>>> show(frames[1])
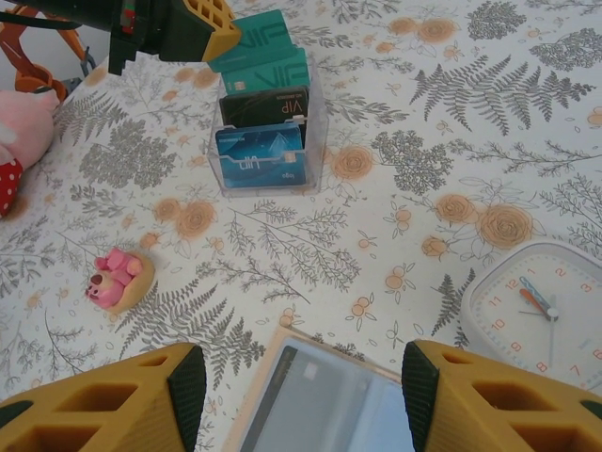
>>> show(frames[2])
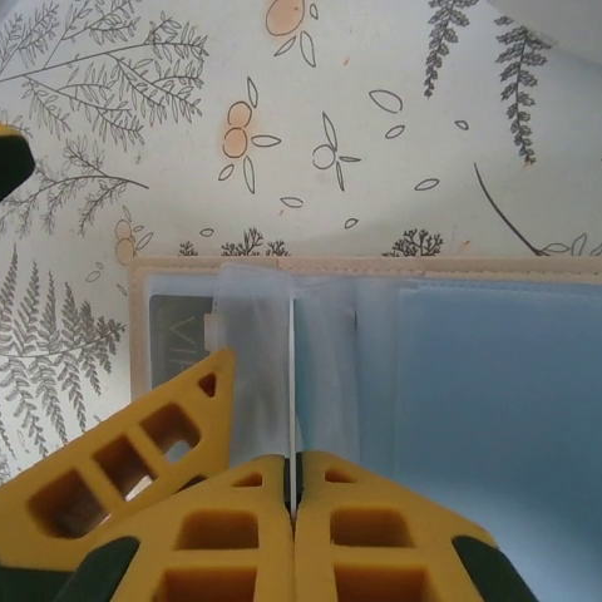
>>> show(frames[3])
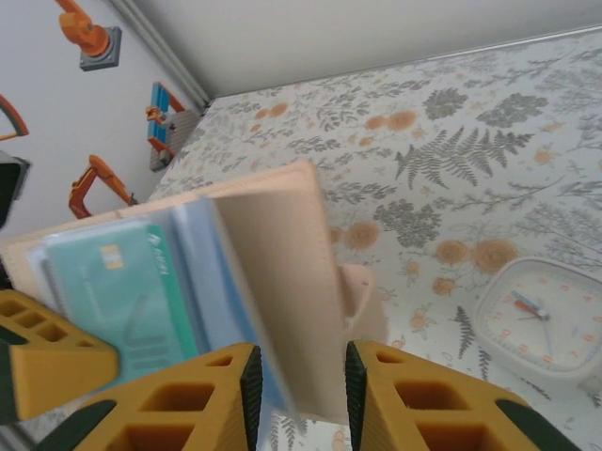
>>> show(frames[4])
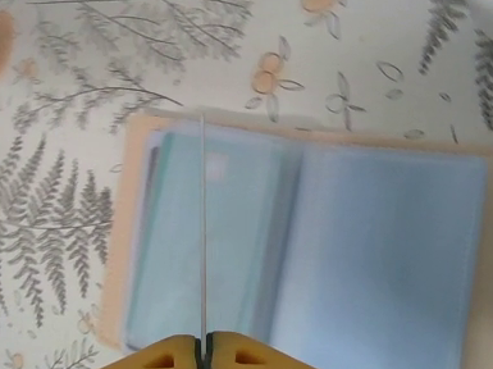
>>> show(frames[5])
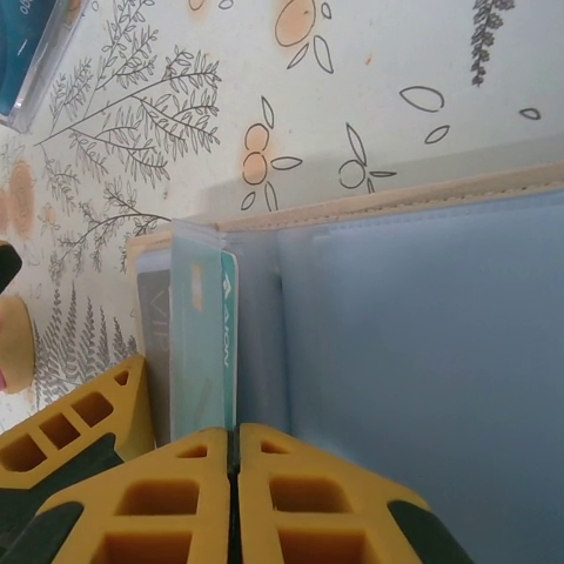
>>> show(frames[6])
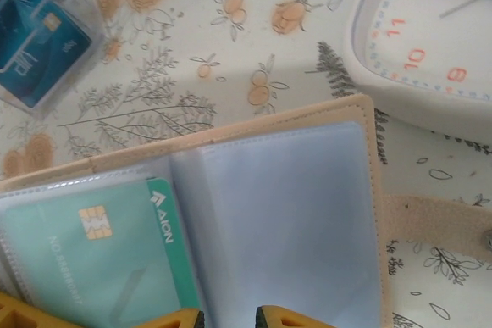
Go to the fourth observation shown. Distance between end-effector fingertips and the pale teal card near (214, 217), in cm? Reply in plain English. Approximately 10.1 centimetres.
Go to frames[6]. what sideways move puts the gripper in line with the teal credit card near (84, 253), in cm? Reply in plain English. Best guess: 4.8 centimetres left.
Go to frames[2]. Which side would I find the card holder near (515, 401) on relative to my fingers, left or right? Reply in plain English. Right.
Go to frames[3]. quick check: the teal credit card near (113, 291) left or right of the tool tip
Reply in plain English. Confirmed: left.
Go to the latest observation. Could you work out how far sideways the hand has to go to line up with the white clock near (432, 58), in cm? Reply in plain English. Something like 7.3 centimetres right.
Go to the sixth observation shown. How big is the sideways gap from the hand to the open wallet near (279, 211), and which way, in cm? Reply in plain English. 1.5 centimetres right, approximately.
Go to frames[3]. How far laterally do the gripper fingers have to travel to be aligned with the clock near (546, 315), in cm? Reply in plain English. Maybe 18.8 centimetres right.
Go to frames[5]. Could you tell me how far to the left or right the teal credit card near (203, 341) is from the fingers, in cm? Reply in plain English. 0.8 centimetres left.
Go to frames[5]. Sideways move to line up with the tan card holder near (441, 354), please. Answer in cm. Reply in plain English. About 4.0 centimetres right.
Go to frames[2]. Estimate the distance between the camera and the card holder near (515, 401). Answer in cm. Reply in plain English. I'd estimate 10.6 centimetres.
